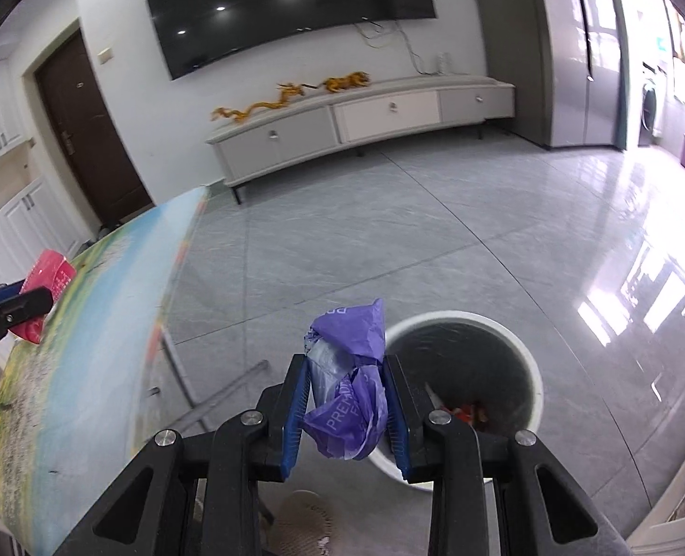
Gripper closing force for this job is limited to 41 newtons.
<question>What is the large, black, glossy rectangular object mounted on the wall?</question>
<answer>A television</answer>
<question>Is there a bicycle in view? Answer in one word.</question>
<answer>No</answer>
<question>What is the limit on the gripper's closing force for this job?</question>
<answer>41 newtons</answer>
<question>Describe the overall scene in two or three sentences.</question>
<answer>A gripper holds a crumpled wrapper near a round bin in a room with a shiny grey tiled floor. A colourful surface is on the left, where another gripper holds a packet. A low cabinet with golden ornaments stands against the far wall below a large screen.</answer>
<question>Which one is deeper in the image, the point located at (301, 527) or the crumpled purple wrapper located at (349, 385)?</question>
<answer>Of the two, the crumpled purple wrapper located at (349, 385) and the point located at (301, 527), the farther is the point located at (301, 527).</answer>
